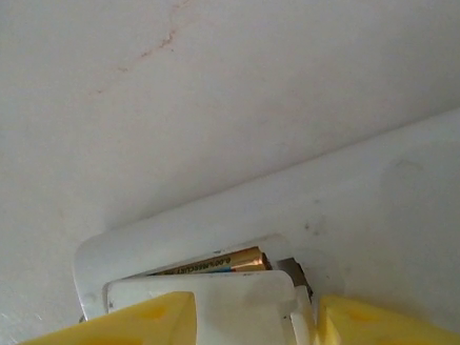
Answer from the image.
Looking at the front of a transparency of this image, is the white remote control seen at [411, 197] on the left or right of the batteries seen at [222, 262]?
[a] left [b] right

[b] right

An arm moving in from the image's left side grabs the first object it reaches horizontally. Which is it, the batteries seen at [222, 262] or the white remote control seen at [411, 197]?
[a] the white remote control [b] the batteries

[b] the batteries

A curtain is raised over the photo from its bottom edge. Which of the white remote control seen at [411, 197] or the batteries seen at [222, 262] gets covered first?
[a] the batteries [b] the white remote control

[a] the batteries

